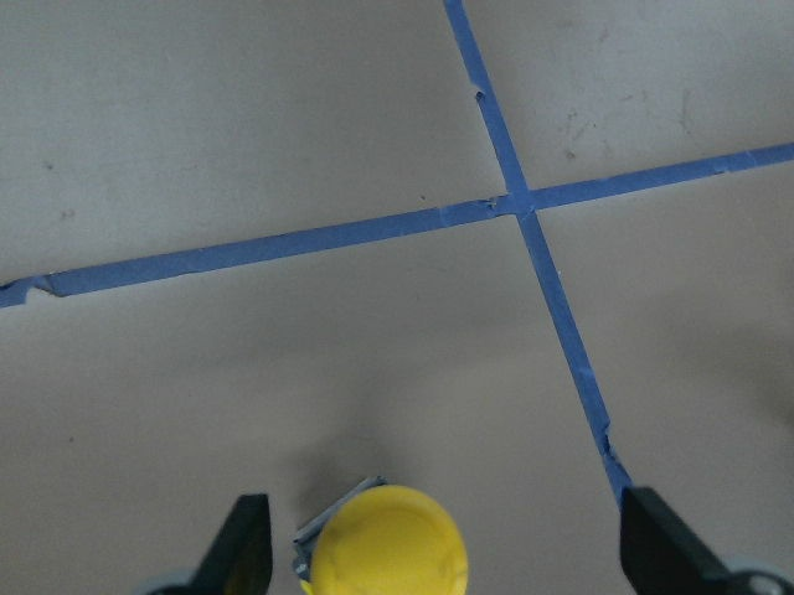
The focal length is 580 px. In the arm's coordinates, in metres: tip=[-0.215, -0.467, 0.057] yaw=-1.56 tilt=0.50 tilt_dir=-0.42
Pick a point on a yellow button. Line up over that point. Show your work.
Yellow button: pixel (390, 542)
Spot straight below the gripper: (442, 506)
Gap right in the image ≈ -0.018 m
Gap up in the image ≈ -0.008 m
Image right, in the arm's axes = (cos(yaw), sin(yaw)) = (cos(-1.56), sin(-1.56)) = (0.011, -1.000)
Image up, in the arm's axes = (-sin(yaw), cos(yaw)) = (1.000, 0.011)
Move = gap right * image right + gap up * image up = -0.018 * (0.011, -1.000) + (-0.008) * (1.000, 0.011) = (-0.008, 0.018) m
Target = tip + move = (-0.215, -0.467) + (-0.008, 0.018) = (-0.223, -0.449) m
Distance to move = sqrt((-0.008)^2 + 0.018^2) = 0.01970 m
Lined up to begin with (within 0.02 m)? 0.01970 < 0.02, so yes
